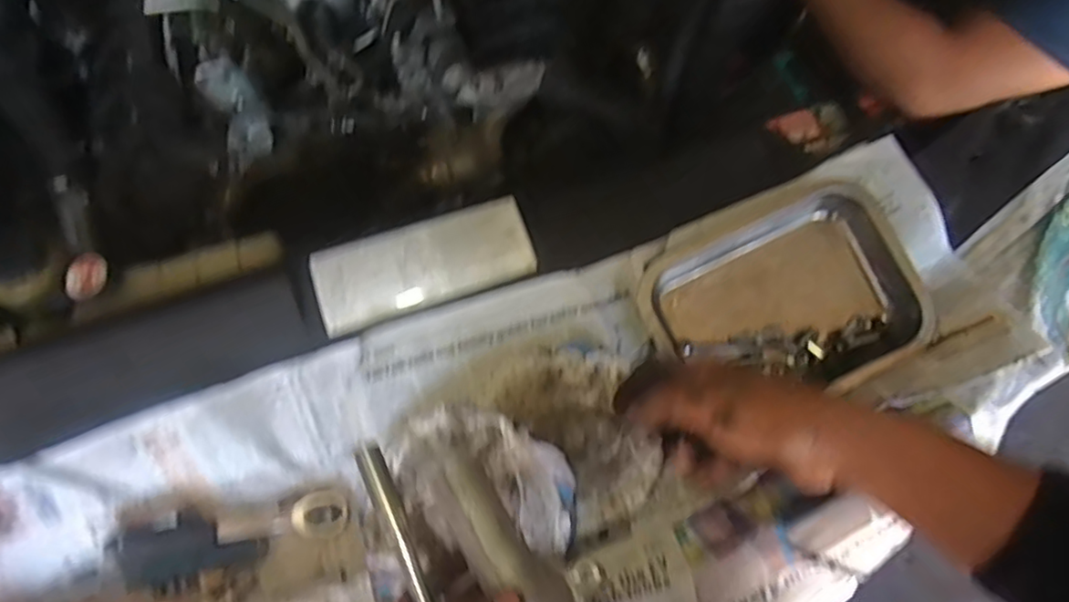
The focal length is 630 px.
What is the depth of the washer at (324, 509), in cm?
58.9
